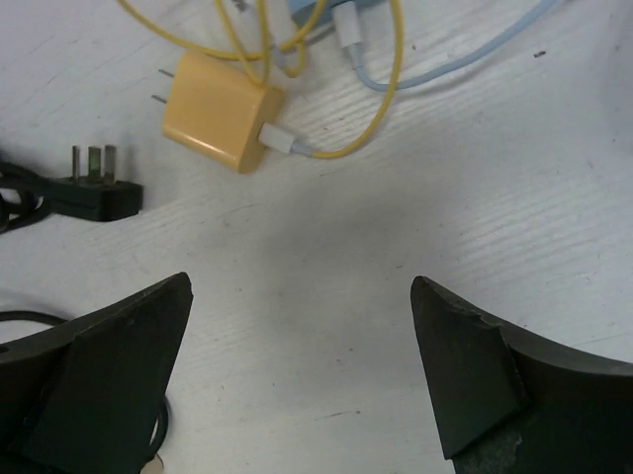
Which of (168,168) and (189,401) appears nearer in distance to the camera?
(168,168)

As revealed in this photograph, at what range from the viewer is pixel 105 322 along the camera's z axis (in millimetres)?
94

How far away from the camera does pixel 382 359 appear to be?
0.214 m

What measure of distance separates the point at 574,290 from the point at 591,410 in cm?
15.4

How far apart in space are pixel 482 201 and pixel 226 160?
12.0cm

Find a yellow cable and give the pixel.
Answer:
[373, 126]

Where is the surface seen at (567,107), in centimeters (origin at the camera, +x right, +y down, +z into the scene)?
(10.6, -5.8, 16.3)

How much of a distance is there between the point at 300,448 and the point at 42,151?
240 mm

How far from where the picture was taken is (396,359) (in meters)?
0.212

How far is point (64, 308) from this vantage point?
0.840 feet

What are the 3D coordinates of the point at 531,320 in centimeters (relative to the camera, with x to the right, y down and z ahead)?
(10.6, 3.8, 19.0)

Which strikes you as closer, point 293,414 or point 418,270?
point 418,270

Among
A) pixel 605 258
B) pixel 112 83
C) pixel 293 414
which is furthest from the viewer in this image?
pixel 293 414

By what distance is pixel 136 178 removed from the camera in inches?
8.55

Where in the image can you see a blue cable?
(450, 67)

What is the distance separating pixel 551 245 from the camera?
7.04 inches

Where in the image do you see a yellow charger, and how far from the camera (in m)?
[220,111], 0.170 m

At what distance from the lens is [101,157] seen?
20.8 cm

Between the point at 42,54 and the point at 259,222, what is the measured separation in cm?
15.1

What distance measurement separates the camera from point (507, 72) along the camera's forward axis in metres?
0.164
